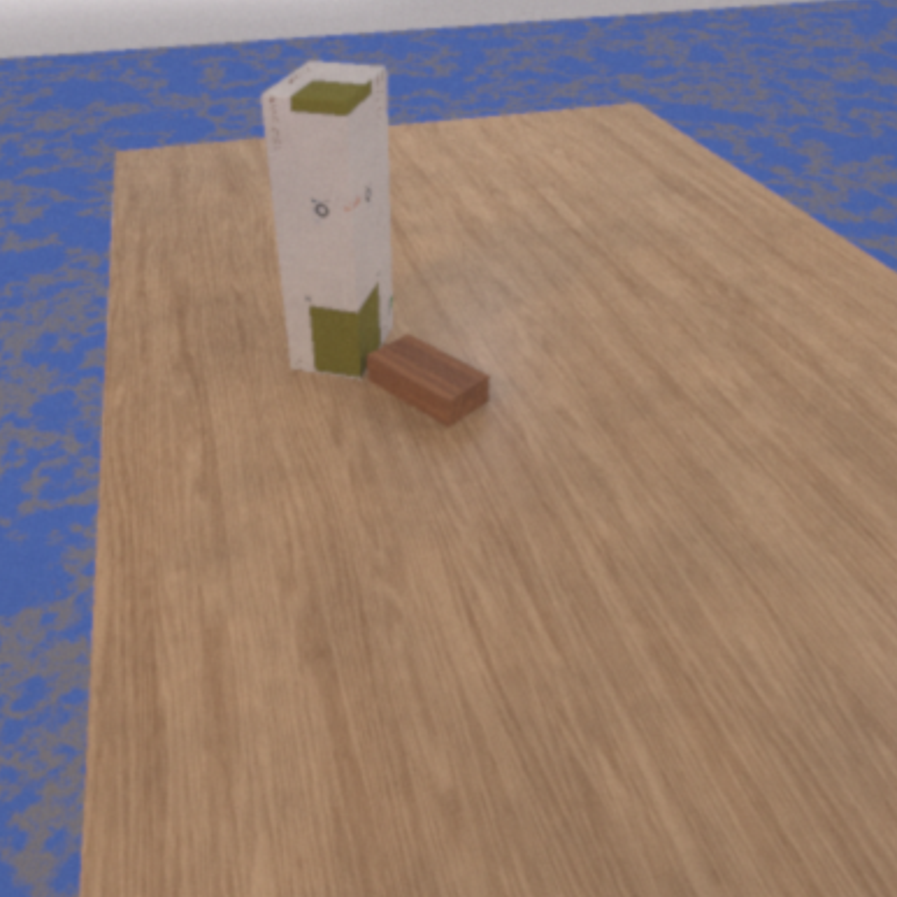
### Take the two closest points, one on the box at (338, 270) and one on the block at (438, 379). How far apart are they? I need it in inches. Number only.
0.2

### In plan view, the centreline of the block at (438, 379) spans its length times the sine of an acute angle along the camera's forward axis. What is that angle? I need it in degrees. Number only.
43

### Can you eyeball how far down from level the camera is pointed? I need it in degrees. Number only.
39

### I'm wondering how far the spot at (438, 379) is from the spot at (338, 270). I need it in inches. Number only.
4.0

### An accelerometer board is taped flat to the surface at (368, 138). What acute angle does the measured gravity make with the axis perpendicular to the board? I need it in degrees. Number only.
90

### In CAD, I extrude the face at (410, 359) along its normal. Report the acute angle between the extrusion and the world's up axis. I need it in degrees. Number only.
0

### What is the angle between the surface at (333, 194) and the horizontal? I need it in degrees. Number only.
90

